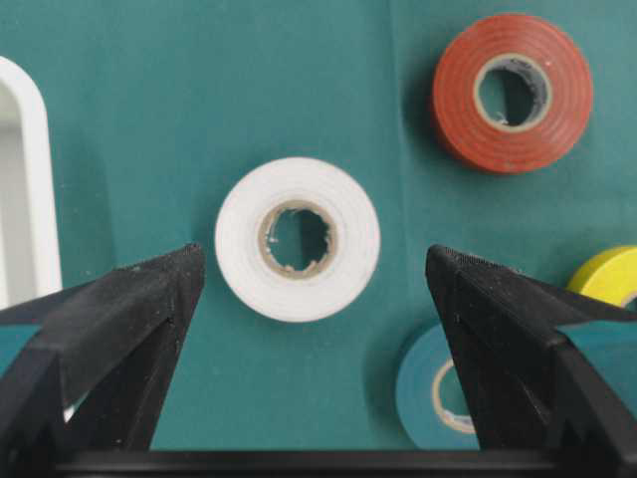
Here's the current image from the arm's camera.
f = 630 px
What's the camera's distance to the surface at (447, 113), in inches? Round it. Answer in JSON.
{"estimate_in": 12}
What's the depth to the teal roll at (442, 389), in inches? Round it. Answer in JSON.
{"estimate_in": 12}
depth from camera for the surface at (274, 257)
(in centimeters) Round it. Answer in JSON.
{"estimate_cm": 32}
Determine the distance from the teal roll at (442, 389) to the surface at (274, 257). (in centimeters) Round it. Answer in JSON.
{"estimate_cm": 10}
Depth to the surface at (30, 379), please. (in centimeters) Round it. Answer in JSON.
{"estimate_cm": 9}
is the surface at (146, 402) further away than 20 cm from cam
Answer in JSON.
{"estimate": false}
